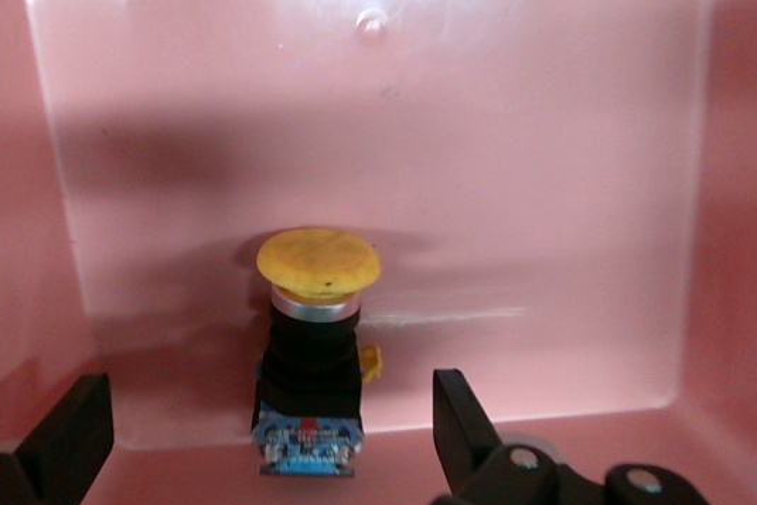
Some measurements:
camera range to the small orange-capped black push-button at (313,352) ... 0.17 meters.
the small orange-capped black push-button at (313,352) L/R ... Right.
